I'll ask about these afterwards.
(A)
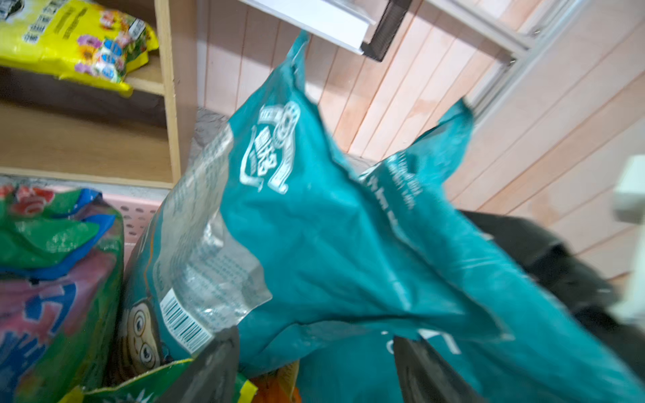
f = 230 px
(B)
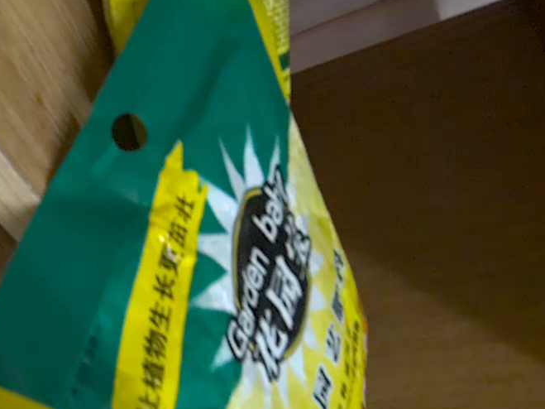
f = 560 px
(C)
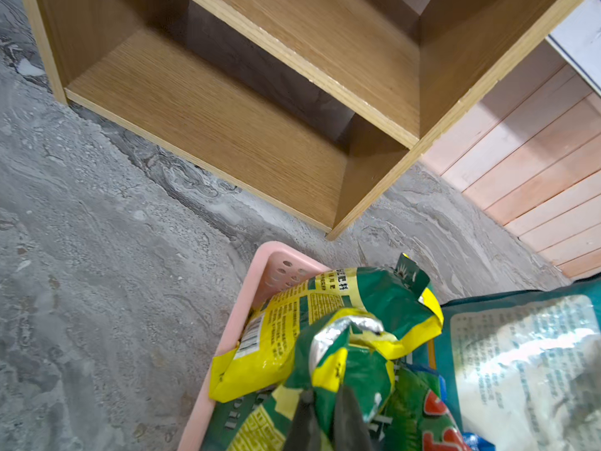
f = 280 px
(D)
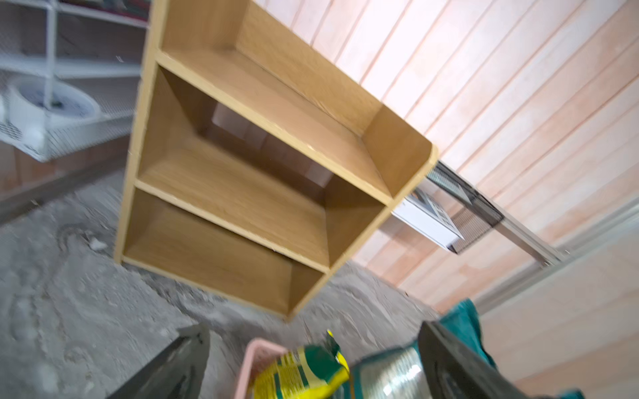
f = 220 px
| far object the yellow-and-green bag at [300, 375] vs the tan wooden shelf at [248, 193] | The tan wooden shelf. |
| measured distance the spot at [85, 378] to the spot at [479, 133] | 33.1 in. |
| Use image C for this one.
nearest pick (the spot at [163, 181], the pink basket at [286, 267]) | The pink basket at [286, 267]. |
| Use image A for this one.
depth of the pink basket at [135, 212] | 10.7 in. |
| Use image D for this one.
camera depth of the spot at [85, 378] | 10.5 in. |
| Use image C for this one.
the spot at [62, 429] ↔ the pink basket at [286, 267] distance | 7.3 in. |
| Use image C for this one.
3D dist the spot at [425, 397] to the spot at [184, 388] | 7.9 in. |
